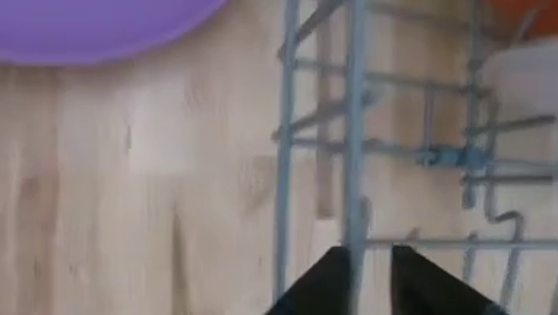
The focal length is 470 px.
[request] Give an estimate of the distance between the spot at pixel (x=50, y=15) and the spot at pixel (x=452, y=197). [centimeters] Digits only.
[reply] 22.1
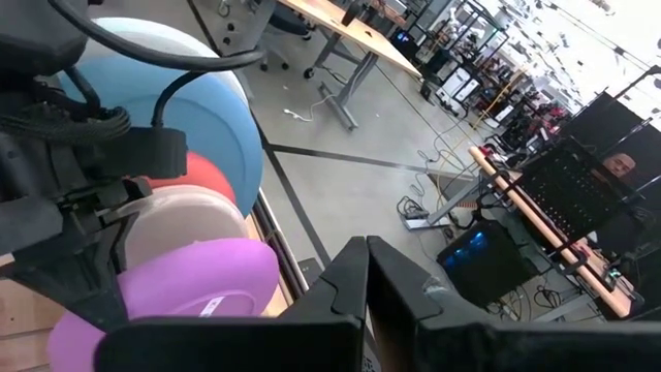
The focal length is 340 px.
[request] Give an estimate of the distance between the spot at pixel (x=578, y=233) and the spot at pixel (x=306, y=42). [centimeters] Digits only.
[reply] 355.5
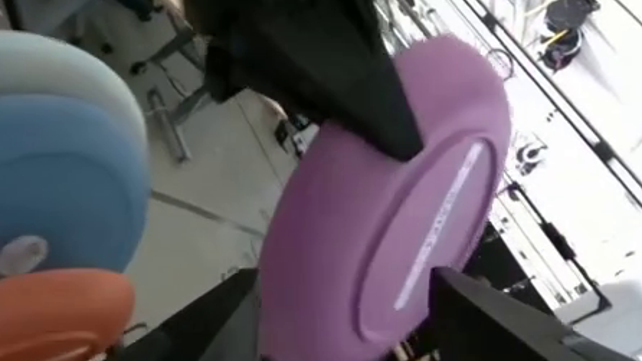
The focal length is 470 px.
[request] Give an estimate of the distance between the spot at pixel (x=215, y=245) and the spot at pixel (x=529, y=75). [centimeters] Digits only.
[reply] 288.3
